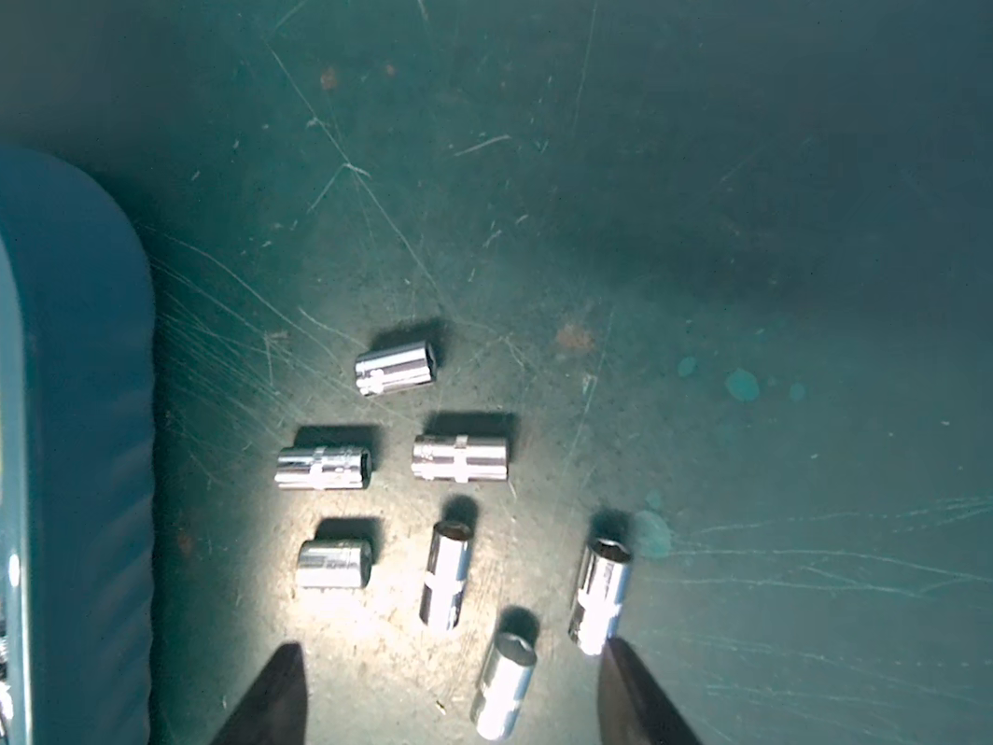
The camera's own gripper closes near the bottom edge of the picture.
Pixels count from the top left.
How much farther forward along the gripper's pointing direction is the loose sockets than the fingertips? 77 mm
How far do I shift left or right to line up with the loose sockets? right 6 mm
